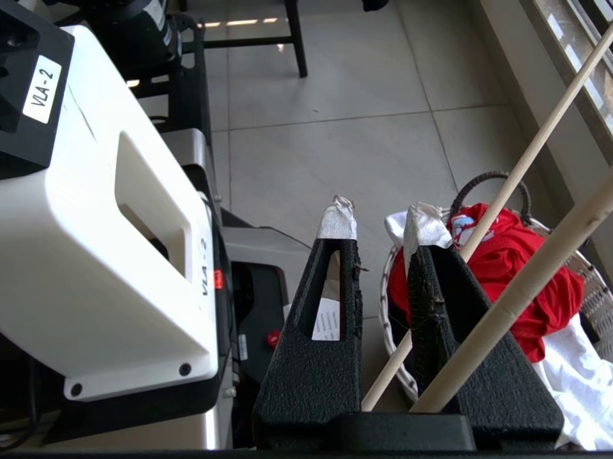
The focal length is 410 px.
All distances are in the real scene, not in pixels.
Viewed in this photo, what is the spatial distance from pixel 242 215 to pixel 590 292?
77.8cm

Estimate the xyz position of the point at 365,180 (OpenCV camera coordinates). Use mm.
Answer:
(161, -132, 1102)

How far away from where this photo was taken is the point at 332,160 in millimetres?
1141

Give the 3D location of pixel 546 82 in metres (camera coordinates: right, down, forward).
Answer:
(0.600, -0.368, 0.984)

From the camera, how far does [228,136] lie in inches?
47.65

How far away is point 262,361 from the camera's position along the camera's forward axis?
66.3 centimetres

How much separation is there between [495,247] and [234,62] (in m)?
1.099

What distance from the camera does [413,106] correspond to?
120.9cm

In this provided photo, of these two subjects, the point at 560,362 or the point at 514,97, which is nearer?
the point at 560,362

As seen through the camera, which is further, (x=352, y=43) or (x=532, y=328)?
(x=352, y=43)

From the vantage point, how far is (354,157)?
1.140 metres

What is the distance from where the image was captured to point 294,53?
1.352m

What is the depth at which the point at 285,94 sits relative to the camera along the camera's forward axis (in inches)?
50.00

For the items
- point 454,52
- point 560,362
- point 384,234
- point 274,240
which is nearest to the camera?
point 560,362

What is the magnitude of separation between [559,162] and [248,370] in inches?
34.00

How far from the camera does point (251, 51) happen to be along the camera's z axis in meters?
1.374

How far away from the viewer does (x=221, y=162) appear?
117.2 cm

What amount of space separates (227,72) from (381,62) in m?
0.486

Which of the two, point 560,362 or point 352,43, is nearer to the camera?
point 560,362

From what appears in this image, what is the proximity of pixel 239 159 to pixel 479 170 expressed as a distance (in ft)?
2.153

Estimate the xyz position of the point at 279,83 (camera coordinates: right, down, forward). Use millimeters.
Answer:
(-78, -450, 1296)

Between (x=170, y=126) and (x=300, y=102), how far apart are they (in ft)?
2.093

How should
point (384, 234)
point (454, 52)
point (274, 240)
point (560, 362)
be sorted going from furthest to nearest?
point (454, 52) > point (384, 234) > point (274, 240) > point (560, 362)
